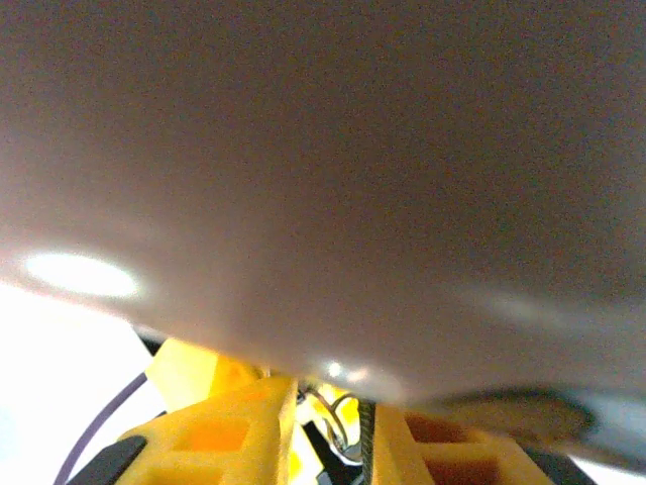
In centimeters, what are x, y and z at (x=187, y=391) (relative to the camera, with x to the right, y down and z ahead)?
(-3.2, 3.6, 9.6)

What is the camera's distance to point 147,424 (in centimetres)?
6.8

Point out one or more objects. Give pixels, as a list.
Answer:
- wire ring (331, 408)

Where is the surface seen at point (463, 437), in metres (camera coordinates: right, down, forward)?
(0.025, 0.033, 0.068)

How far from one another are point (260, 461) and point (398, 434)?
0.02 meters

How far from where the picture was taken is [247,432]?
66 millimetres

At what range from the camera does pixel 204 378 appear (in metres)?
0.09

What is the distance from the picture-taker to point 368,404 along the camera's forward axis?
0.261 feet

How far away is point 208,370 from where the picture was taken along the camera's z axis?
3.62 inches

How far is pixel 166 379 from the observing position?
0.10 metres

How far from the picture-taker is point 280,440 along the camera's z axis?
0.07m

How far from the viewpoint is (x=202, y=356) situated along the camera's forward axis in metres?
0.09

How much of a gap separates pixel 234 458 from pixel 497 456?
39mm
